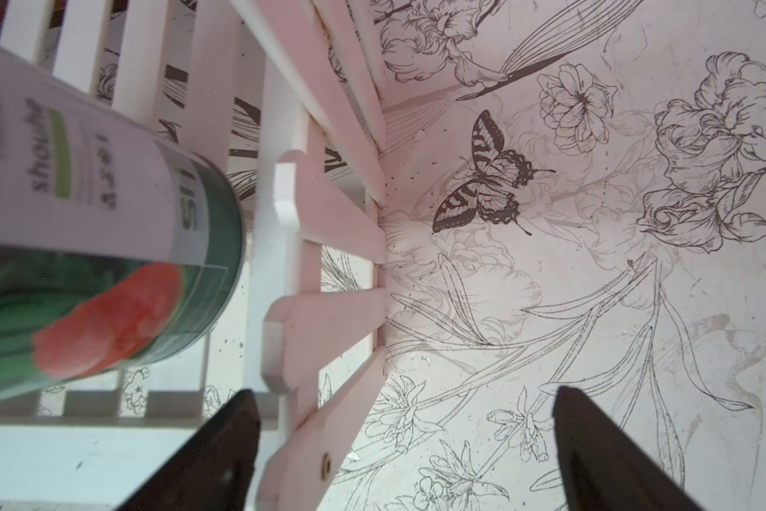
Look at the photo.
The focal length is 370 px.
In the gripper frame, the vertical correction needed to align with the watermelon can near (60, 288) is four centimetres up.
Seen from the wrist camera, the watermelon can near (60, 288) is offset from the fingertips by seven centimetres to the left.
